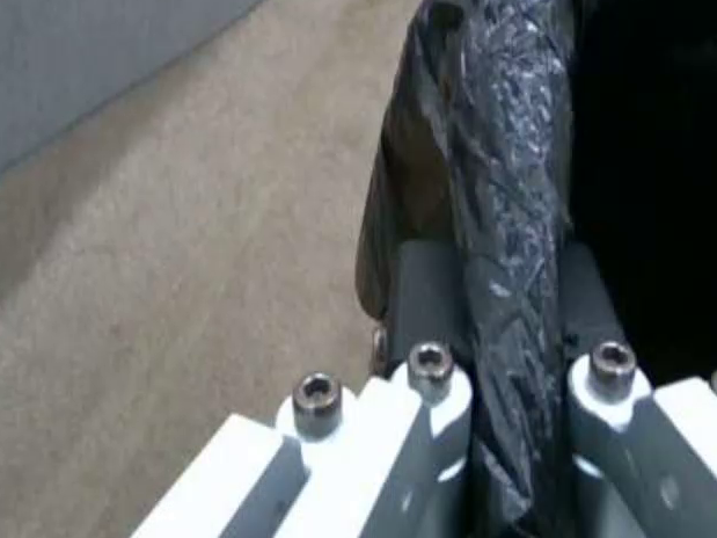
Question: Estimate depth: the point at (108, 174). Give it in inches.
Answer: 23.8 in

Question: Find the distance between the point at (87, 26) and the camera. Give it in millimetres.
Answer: 564 mm

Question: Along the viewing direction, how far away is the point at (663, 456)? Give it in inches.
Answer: 2.7 in

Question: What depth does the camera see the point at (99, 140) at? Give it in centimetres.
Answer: 62.2 cm

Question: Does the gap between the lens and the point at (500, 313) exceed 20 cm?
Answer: no

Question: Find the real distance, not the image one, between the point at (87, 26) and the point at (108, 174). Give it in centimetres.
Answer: 10.9 cm

